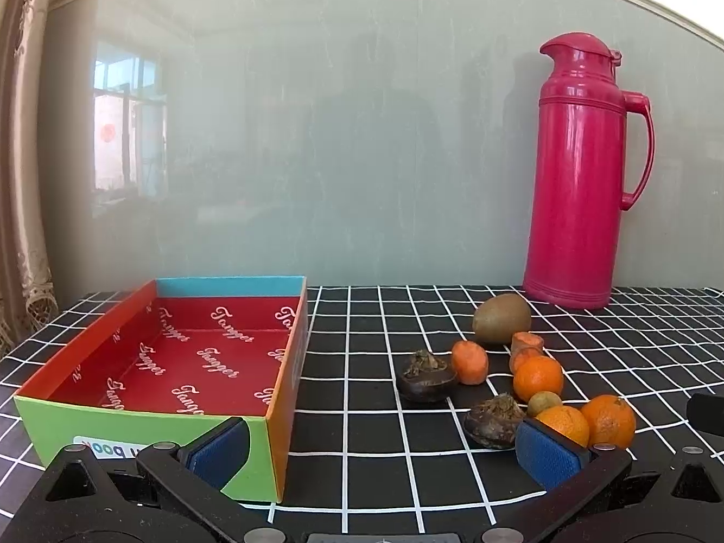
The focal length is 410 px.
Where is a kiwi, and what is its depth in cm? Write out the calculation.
Position in the image: (506, 314)
Edges: (501, 294), (501, 344)
Size in the image = 344 - 294 = 50 px
Physical size ≈ 4.9 cm
Depth = focal length × physical size / size in the image = 410 × 4.9 / 50 = 40.2 cm
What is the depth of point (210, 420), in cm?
17.1
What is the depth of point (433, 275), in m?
0.603
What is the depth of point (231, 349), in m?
0.364
